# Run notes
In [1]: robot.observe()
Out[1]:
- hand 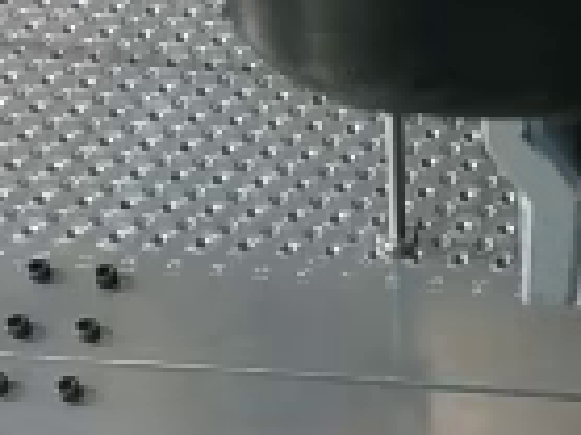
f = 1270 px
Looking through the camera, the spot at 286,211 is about 608 millimeters away.
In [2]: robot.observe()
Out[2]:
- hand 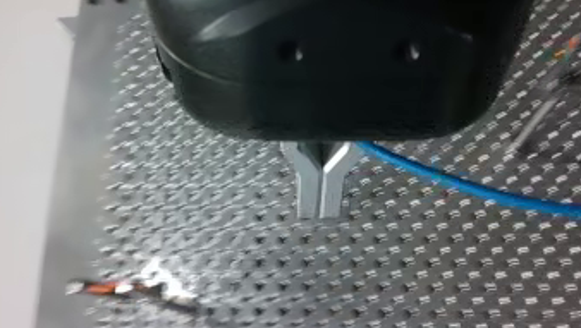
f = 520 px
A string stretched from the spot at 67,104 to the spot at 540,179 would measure 436 millimeters.
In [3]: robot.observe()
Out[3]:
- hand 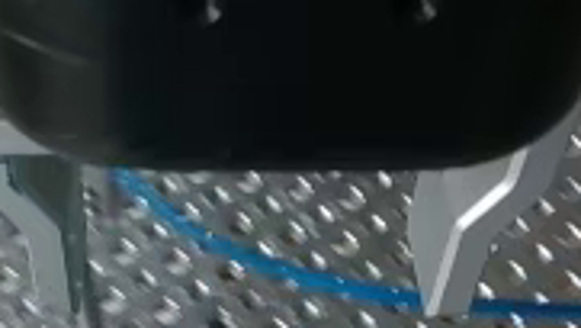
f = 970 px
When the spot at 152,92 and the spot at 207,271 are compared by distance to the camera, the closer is the spot at 152,92.
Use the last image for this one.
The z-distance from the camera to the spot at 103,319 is 345 millimeters.
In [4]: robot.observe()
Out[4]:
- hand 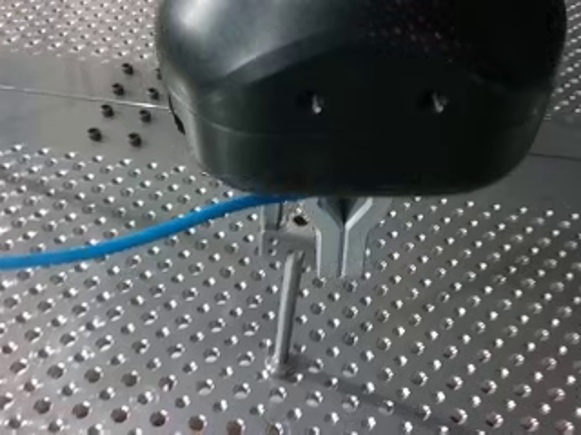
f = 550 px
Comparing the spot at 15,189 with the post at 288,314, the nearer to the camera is the post at 288,314.
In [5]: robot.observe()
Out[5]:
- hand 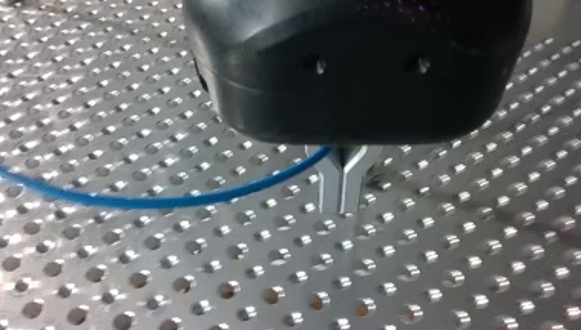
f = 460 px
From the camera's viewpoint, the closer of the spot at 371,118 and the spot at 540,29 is the spot at 371,118.
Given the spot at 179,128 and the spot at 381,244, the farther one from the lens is the spot at 179,128.
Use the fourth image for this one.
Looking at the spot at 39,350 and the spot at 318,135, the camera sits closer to the spot at 318,135.
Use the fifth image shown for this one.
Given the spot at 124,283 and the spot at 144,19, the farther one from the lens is the spot at 144,19.
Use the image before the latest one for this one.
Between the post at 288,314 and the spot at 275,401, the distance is 62 millimeters.
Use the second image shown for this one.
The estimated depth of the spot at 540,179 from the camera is 441 millimeters.
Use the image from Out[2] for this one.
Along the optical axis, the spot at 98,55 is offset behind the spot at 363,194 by 74 millimeters.
